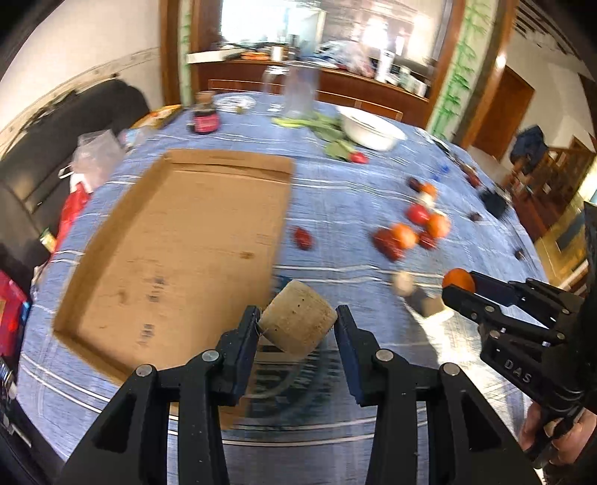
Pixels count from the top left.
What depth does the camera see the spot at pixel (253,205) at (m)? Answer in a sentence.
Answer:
The z-distance from the camera to the spot at pixel (253,205) is 0.282 m.
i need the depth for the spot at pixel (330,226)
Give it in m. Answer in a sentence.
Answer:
Relative to the camera, the spot at pixel (330,226) sits at a depth of 0.280 m.
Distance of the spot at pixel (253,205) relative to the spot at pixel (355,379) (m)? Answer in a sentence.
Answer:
In the real scene, the spot at pixel (355,379) and the spot at pixel (253,205) are separated by 0.246 m, point to point.
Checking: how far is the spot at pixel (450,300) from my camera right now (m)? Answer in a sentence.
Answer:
Looking through the camera, the spot at pixel (450,300) is about 0.150 m away.
